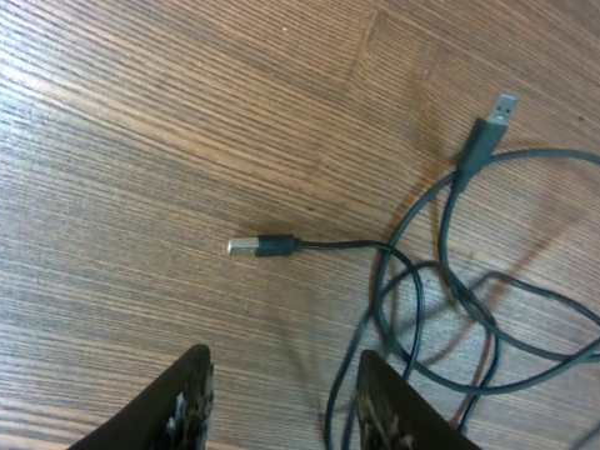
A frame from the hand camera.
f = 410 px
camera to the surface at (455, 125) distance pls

213 mm

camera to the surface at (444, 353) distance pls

230 mm

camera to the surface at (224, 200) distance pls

182 mm

